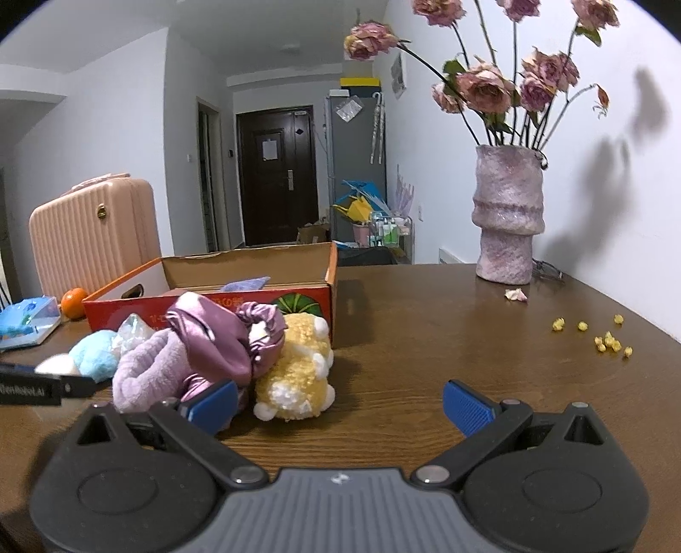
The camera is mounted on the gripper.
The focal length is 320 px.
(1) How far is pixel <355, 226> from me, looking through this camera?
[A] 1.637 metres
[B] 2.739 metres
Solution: B
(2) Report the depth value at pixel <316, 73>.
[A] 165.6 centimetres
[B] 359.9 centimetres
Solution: B
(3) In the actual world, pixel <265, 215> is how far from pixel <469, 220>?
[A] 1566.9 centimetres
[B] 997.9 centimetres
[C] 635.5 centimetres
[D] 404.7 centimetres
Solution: D
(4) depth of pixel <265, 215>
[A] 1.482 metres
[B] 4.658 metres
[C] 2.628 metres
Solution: B
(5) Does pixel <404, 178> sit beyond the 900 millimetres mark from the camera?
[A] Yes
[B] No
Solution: A
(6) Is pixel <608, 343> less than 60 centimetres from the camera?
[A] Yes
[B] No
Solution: A
